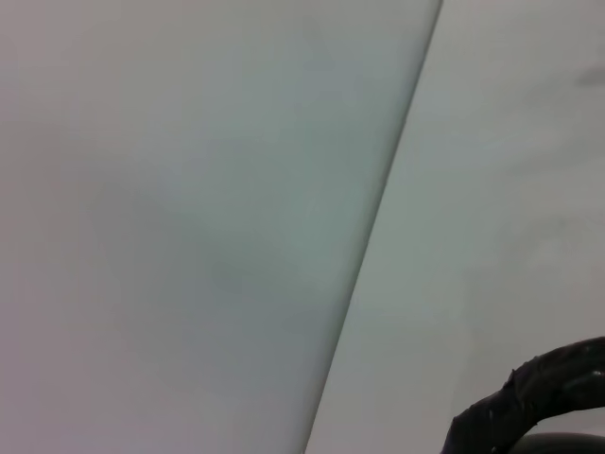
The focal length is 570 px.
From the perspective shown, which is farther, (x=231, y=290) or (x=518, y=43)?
(x=518, y=43)

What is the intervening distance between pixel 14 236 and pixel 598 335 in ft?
0.998

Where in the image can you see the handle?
(529, 398)

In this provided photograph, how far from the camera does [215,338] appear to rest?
0.350 m

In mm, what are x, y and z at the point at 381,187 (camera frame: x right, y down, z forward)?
(72, -35, 485)

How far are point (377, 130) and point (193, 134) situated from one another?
0.195 metres

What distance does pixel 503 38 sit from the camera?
0.476 m

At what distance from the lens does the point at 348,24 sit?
445mm

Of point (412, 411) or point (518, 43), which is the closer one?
point (412, 411)

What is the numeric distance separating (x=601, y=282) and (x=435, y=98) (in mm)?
217

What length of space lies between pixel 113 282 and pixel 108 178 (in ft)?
0.175

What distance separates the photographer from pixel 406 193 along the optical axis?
456mm

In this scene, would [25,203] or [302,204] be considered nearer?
[25,203]

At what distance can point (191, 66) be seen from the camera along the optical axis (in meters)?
0.333

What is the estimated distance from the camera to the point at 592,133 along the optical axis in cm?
38.5

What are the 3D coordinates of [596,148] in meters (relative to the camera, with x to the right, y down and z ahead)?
(0.195, -0.052, 0.377)

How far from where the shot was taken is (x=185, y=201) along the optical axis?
33.1cm

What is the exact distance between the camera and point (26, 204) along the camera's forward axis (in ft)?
0.866
